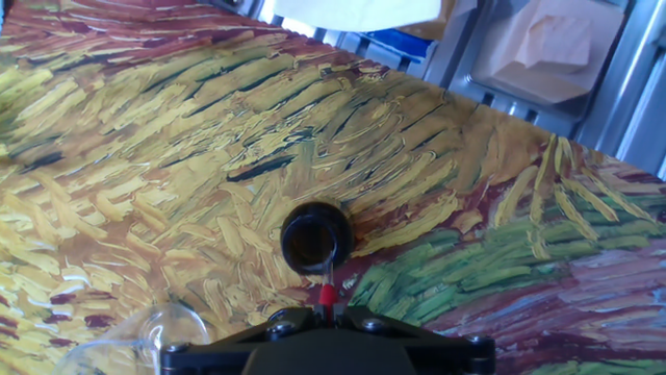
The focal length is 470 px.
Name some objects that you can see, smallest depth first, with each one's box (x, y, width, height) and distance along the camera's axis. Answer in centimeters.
- dark glass bottle: [281, 202, 73, 73], 32.2 cm
- metal tray: [201, 0, 465, 179], 40.6 cm
- clear glass: [52, 303, 158, 72], 43.0 cm

